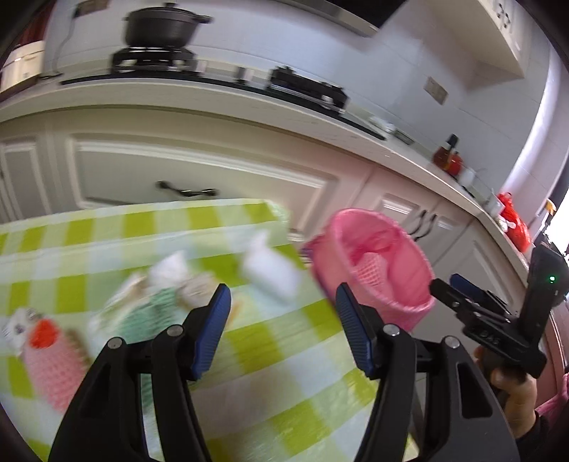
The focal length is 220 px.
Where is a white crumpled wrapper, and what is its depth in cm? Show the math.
Position in the image: (272, 272)
Edges: (253, 284), (286, 258)
Apparent size = sqrt((286 - 253)^2 + (284 - 258)^2) = 42 px
Real size: about 5.8 cm
Depth = focal length * real size / apparent size = 220 * 5.8 / 42 = 30.4 cm
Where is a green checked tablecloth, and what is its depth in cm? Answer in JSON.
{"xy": [270, 359], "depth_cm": 22.5}
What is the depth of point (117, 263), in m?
0.235
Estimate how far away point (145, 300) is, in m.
0.173
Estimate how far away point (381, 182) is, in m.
0.468
